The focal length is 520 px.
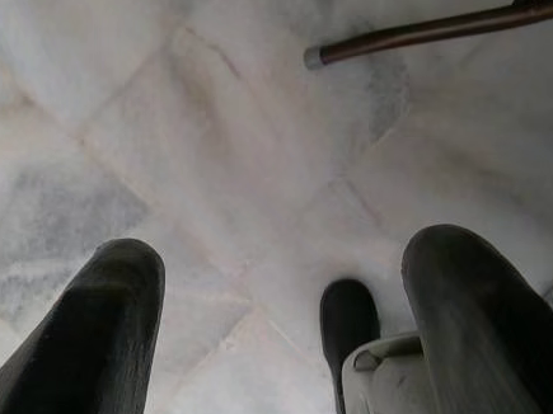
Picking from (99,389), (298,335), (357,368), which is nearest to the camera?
(99,389)

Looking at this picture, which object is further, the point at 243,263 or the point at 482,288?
the point at 243,263

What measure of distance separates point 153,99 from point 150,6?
0.12 meters

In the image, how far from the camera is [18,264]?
646 millimetres

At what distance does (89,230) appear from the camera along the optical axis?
64.3 centimetres

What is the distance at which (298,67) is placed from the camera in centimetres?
64.3

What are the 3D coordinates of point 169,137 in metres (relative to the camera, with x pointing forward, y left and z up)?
(0.644, 0.134, 0.086)

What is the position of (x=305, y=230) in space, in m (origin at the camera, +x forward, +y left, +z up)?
(0.635, -0.035, -0.030)

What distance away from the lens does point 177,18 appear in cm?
64.8

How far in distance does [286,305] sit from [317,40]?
327 millimetres

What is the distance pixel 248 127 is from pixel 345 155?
0.12 m

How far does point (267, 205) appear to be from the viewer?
638mm

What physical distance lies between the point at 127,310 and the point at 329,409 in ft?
1.99

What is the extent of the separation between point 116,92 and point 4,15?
177mm

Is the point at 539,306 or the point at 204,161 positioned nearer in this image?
the point at 539,306

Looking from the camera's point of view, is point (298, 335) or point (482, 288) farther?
point (298, 335)

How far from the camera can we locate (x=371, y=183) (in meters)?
0.64

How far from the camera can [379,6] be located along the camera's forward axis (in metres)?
0.64

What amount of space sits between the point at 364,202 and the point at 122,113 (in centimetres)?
32.0

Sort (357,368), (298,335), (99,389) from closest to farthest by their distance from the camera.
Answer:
(99,389), (357,368), (298,335)

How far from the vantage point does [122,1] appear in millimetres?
651

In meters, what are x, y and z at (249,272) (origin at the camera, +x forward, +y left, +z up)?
(0.635, 0.034, -0.082)

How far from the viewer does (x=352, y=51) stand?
0.59 m
